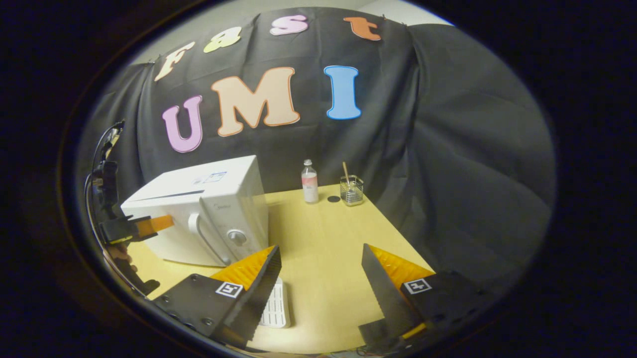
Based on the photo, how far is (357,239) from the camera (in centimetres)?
43.9

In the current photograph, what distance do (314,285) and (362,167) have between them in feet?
2.026

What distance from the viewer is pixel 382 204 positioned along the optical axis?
2.892ft

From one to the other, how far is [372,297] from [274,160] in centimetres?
66.1

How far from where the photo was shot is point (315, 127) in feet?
2.071

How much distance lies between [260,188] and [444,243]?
942 millimetres

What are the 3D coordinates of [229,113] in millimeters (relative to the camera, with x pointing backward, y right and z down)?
(-528, -374, -333)

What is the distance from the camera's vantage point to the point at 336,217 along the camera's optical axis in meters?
0.549

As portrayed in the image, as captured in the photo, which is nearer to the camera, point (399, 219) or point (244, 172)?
point (244, 172)

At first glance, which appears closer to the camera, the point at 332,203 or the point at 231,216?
the point at 231,216

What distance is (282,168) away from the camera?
2.274ft

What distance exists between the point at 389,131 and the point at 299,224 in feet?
2.071

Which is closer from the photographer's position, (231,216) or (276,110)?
(231,216)

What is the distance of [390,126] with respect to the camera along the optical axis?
67.3cm

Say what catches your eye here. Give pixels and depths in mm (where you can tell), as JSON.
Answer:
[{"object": "tabletop", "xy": [328, 238], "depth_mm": 452}, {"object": "white slatted tray", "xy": [276, 308]}]

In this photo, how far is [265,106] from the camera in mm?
548

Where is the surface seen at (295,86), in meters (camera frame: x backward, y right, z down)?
(-0.526, -0.095, -0.440)

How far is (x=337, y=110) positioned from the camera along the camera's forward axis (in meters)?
0.604
